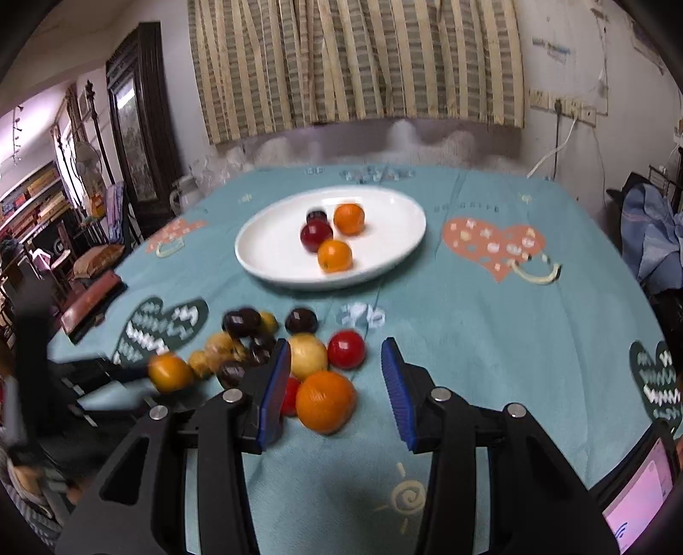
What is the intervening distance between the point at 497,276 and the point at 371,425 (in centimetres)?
20.5

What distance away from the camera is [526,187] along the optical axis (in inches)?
16.73

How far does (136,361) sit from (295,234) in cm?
28.5

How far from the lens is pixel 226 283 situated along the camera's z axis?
0.318 metres

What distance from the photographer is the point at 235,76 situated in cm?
88.3

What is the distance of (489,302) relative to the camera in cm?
22.9

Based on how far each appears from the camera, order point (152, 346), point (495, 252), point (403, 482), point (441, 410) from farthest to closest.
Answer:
point (495, 252) → point (152, 346) → point (403, 482) → point (441, 410)

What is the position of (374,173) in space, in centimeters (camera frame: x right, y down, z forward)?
(7.9, -23.2, 53.8)

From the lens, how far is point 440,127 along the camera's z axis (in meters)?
0.870

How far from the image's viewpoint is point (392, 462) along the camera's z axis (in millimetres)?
140

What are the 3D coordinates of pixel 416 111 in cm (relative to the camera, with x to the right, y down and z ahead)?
(28.5, -61.1, 78.4)

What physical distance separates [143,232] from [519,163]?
2.373m

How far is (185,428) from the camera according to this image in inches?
2.39

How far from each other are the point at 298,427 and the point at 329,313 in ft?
0.384

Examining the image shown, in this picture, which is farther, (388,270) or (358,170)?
(358,170)

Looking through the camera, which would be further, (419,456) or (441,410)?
(419,456)

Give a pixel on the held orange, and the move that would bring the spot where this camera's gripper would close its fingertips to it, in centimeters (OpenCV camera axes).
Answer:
[170,373], offset (-13.9, 4.1, 4.4)

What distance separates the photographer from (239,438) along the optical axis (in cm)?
6.1

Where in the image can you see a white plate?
(264,273)

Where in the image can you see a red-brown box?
(91, 299)
